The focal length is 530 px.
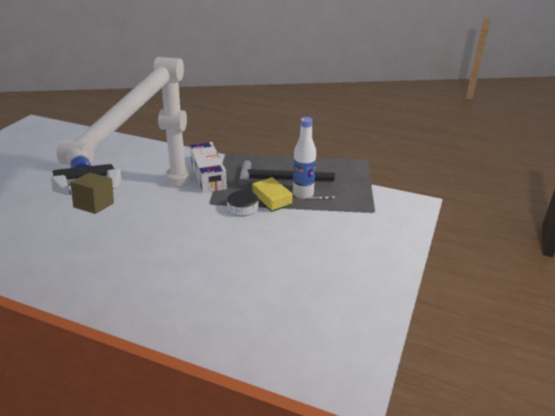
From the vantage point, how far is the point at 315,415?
76.4cm

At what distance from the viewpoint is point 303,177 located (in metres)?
1.462

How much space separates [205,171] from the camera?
59.00 inches

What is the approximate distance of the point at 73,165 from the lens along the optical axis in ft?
3.734

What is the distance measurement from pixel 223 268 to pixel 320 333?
0.295 metres

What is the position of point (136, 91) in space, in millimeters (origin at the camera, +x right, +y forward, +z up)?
(-354, 1315, 294)

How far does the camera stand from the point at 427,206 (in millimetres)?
1475

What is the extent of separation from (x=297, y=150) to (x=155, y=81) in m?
0.414

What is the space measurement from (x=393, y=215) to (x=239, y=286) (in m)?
0.500

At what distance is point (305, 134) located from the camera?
55.34 inches

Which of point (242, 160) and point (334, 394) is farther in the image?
point (242, 160)

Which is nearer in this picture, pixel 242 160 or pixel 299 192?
pixel 299 192

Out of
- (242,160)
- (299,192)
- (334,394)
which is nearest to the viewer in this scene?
(334,394)

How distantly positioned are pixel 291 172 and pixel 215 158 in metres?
0.230

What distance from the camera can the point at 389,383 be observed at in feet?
3.209

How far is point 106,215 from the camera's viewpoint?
55.85 inches

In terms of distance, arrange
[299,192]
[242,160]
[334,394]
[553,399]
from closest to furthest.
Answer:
1. [334,394]
2. [299,192]
3. [242,160]
4. [553,399]

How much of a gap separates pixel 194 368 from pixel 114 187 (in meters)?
0.436

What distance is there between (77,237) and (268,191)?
1.695 feet

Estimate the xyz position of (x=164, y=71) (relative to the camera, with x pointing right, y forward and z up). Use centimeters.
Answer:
(-29.3, 136.1, 35.5)

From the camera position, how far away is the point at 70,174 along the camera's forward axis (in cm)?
109.3

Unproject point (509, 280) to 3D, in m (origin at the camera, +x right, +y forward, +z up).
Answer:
(1.032, 2.349, -0.321)
